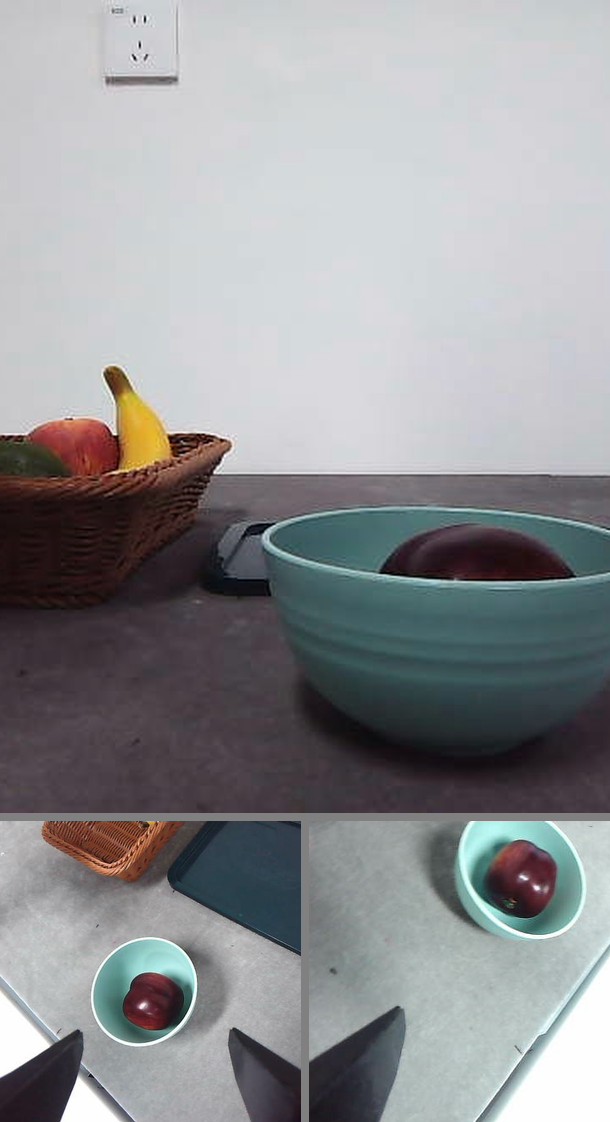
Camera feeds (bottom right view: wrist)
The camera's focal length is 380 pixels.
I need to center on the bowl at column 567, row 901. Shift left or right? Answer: Looks like right.
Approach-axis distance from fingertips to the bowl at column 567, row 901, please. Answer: 0.226 m from the fingertips.
